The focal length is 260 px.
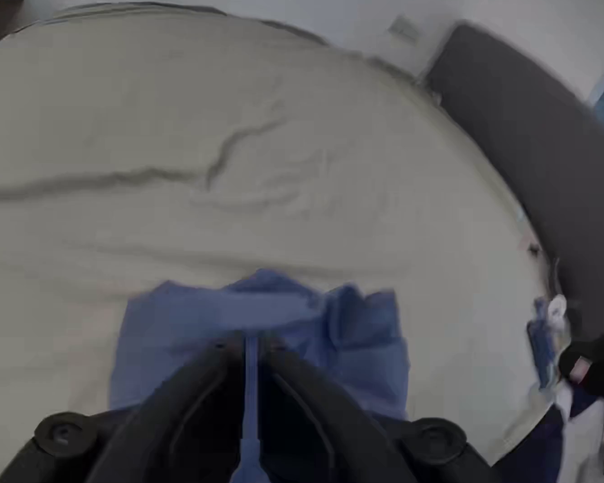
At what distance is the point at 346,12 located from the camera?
0.877 m

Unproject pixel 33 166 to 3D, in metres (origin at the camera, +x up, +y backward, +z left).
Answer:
(0.083, -0.172, 0.305)

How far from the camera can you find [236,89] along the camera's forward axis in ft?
1.301

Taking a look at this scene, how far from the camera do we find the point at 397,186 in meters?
0.395

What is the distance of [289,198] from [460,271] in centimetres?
27.8

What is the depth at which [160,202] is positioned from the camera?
0.731ft

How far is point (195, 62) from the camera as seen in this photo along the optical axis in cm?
42.0

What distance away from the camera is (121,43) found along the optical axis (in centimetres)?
39.1

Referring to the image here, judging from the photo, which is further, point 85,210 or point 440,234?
point 440,234

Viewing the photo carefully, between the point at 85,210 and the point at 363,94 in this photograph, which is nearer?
the point at 85,210

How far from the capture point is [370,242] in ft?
0.990

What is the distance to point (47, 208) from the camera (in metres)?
0.164

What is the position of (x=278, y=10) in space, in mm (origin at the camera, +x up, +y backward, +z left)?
(1030, -836, 56)

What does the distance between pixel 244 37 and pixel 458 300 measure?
0.863m

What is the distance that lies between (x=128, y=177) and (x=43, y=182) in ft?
0.344

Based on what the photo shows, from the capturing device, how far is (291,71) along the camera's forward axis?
1.752 ft

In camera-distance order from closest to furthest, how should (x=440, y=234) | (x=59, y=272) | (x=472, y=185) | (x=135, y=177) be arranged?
(x=59, y=272)
(x=135, y=177)
(x=440, y=234)
(x=472, y=185)

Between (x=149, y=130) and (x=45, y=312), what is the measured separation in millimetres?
248

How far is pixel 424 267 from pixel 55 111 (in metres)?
0.572

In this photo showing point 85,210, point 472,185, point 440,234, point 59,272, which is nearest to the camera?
point 59,272

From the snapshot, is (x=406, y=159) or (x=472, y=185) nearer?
(x=406, y=159)

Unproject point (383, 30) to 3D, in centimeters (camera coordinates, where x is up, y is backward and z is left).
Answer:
(102.6, -96.1, -46.1)

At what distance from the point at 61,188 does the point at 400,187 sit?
18.21 inches
